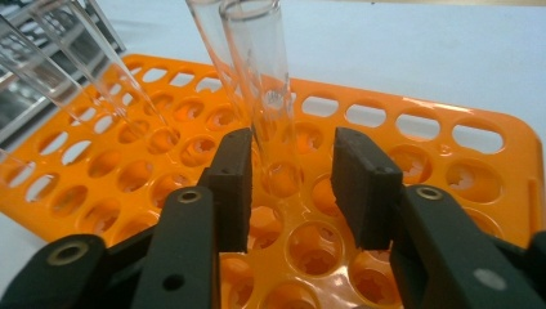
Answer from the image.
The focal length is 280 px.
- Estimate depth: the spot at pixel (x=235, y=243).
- It's 3.0 inches away.
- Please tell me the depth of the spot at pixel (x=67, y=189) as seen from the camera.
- I'd estimate 5.3 inches.
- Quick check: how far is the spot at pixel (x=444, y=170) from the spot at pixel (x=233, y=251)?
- About 3.3 inches apart.
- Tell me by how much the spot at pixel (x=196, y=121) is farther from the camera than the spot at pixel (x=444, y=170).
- Roughly 1.6 inches.
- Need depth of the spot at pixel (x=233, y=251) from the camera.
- The depth is 3.1 inches.
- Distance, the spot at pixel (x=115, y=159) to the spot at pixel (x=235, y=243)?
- approx 3.9 inches
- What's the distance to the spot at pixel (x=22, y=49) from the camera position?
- 9.2 inches.
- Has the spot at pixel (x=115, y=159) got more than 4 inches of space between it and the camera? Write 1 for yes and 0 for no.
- 1
